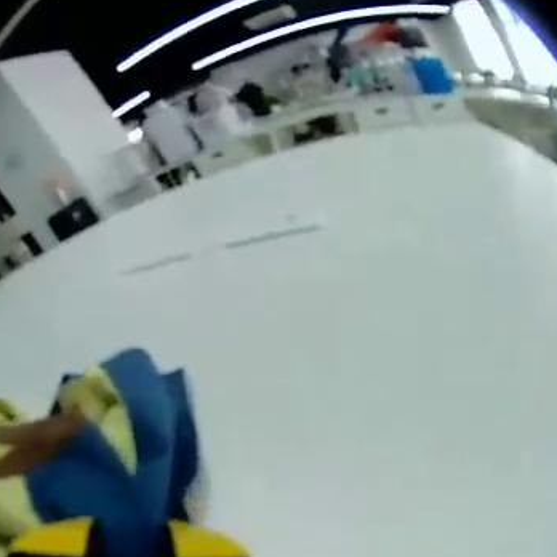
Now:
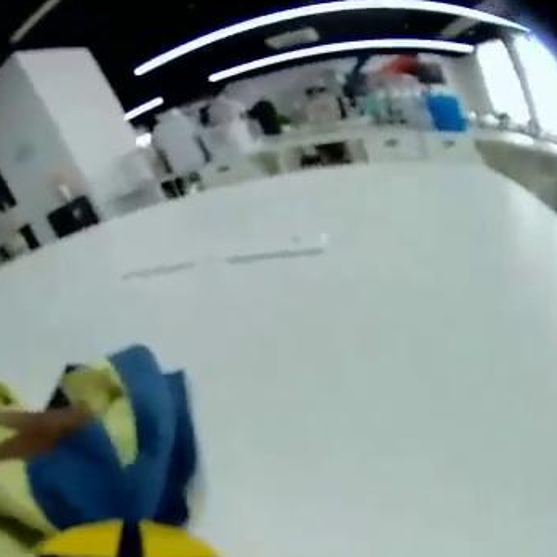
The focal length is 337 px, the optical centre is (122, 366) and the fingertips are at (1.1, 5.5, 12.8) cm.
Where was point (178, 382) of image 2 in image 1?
[177, 382]
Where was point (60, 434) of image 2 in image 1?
[57, 446]
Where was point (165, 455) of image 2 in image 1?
[167, 457]
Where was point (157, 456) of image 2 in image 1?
[159, 460]
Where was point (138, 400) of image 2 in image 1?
[134, 406]
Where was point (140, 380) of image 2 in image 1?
[135, 384]
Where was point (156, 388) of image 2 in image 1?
[153, 390]
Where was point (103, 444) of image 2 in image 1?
[102, 452]
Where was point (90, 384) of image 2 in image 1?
[84, 394]
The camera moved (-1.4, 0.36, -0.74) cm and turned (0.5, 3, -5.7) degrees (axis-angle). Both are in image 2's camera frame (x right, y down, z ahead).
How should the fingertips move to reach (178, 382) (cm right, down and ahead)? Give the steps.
Same point in image 1: (177, 382)
Lens distortion: small
Corrected for the turn = (177, 382) rotated by (-0.5, -3, 5.7) degrees = (157, 389)
Parallax in x = 157 - 178 = -21 px
Pixels from centre = 157 - 122 = 35 px
Depth = (focal length · move right - pixels from centre · move ahead) / parallax = (337 · (-1.4) - 35 · (-0.74)) / (-21) = (-471.8 - (-25.9)) / (-21) = -445.9 / (-21) = 21.2 cm
Right of the camera = (x - centre x) · depth / focal length = (178 - 122) · 21.2 / 337 = 3.5 cm
Down from the camera = (y - centre y) · depth / focal length = (382 - 366) · 21.2 / 337 = 1.0 cm
From the fingertips = (right, down, depth) - fingertips = (3.5, 1.0, 21.2) - (1.1, 5.5, 12.8) = (2.4, -4.5, 8.4) cm
Would closing now pinch that exact spot? no
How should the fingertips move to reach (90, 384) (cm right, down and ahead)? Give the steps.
Same point in image 1: (84, 394)
Lens distortion: small
Corrected for the turn = (84, 394) rotated by (-0.5, -3, 5.7) degrees = (63, 392)
Parallax in x = 63 - 90 = -27 px
Pixels from centre = 63 - 122 = -59 px
Depth = (focal length · move right - pixels from centre · move ahead) / parallax = (337 · (-1.4) - (-59) · (-0.74)) / (-27) = (-471.8 - 43.66) / (-27) = -515.46 / (-27) = 19.1 cm
Right of the camera = (x - centre x) · depth / focal length = (90 - 122) · 19.1 / 337 = -1.8 cm
Down from the camera = (y - centre y) · depth / focal length = (384 - 366) · 19.1 / 337 = 1.0 cm
From the fingertips = (right, down, depth) - fingertips = (-1.8, 1.0, 19.1) - (1.1, 5.5, 12.8) = (-2.9, -4.5, 6.3) cm
Would closing now pinch that exact spot? no
